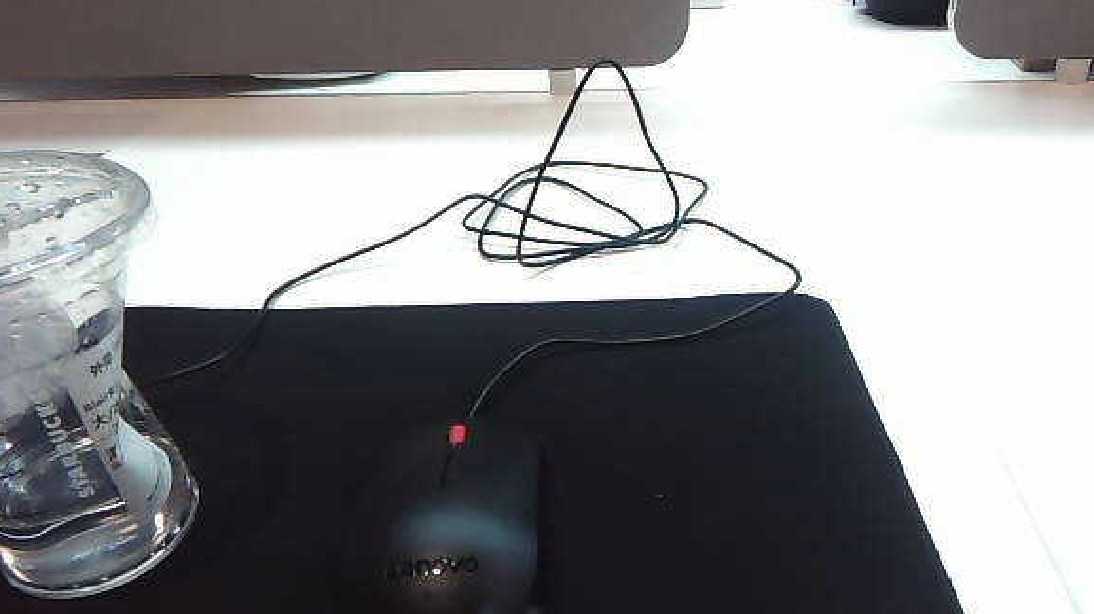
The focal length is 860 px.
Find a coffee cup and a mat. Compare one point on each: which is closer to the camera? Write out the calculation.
Coffee cup: pixel (63, 379), depth ≈ 23.7 cm
Mat: pixel (736, 505), depth ≈ 30.2 cm
Compare the depths: 23.7 < 30.2
Closer: coffee cup
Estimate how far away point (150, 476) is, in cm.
27.8
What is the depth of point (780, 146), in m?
0.591
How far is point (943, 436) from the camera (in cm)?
33.3
